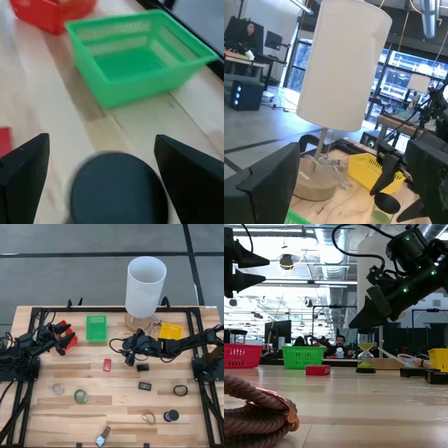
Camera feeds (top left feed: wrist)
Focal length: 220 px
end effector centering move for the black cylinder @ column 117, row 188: right: 0.4 centimeters, down: 0.9 centimeters
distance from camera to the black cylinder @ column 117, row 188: 9.0 centimeters
